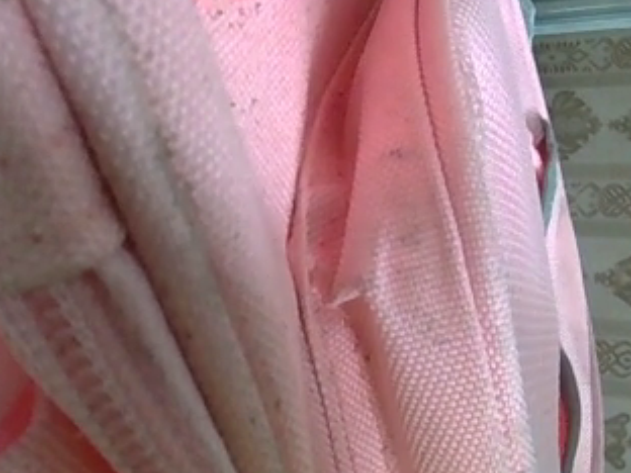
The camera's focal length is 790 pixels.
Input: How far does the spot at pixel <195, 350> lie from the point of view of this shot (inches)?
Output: 2.7 inches.
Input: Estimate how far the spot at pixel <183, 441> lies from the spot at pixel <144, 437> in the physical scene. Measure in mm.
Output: 3 millimeters.
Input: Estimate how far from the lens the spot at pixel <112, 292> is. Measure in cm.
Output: 6.3 centimeters.
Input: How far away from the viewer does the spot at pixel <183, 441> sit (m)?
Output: 0.065 meters.
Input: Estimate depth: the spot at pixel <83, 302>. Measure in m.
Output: 0.062 meters.
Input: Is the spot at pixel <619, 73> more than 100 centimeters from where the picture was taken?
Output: Nope.
